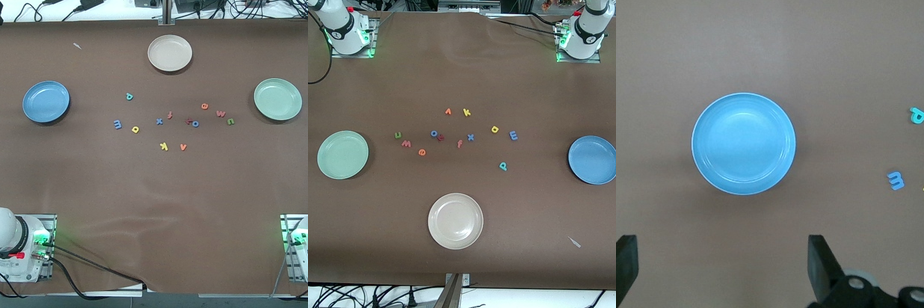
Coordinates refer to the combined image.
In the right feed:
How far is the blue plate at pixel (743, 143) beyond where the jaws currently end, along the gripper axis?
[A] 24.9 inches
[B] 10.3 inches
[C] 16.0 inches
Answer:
[C] 16.0 inches
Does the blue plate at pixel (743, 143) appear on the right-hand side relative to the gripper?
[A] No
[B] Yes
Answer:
[B] Yes
